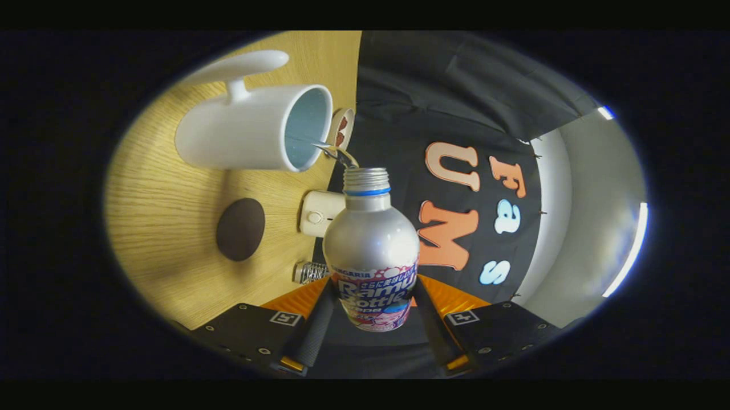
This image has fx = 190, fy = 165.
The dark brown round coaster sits 20.6 centimeters from the camera.
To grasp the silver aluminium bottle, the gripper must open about 6.1 centimeters.
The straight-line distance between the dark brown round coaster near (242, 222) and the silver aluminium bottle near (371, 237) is 20.0 centimeters.
